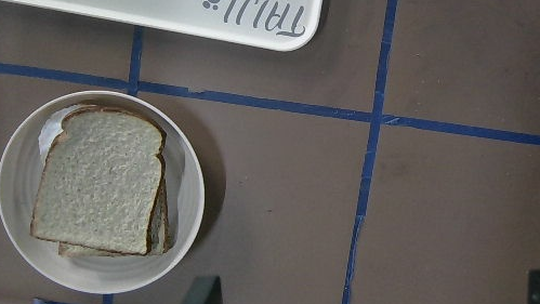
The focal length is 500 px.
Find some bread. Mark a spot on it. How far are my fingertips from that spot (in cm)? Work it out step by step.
Where the fingertips would meet: pixel (371, 284), depth ≈ 16.0 cm
Bread: pixel (102, 177), depth ≈ 47.0 cm
Ahead = object depth − fingertip depth = 47.0 − 16.0 = 31.0 cm
Right of the fingertips ≈ -22.9 cm
Down from the fingertips ≈ 1.3 cm
Total distance = √(ahead² + right² + down²) = √(31.0² + (-22.9)² + 1.3²) = 38.6 cm
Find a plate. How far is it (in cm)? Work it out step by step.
Location: (95, 275)
Edges: (100, 91), (100, 292)
Apparent size = 292 − 91 = 201 px
Real size ≈ 19.8 cm
Depth = focal length × real size ÷ apparent size = 500 × 19.8 ÷ 201 = 49.3 cm
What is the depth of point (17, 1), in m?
0.480
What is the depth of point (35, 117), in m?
0.477
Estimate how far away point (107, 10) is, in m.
0.492
